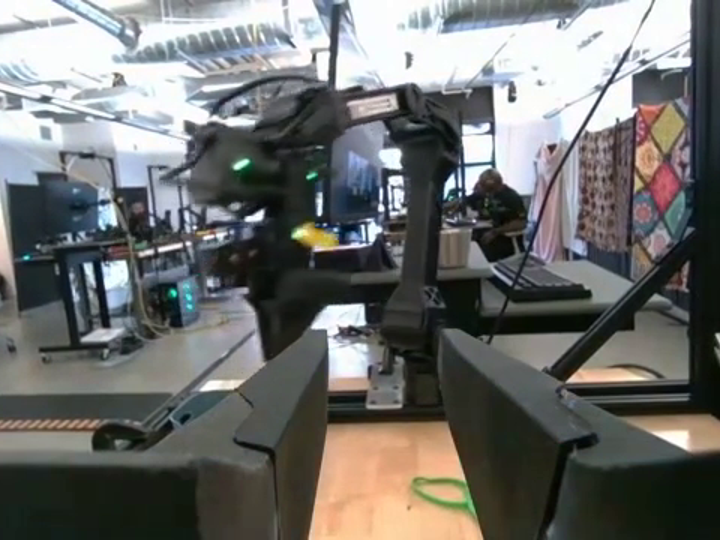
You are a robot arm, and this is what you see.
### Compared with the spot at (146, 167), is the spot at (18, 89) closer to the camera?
yes

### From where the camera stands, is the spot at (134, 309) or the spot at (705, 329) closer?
the spot at (705, 329)

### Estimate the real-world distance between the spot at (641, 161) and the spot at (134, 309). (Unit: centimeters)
461 centimeters

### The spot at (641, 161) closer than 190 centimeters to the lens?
no

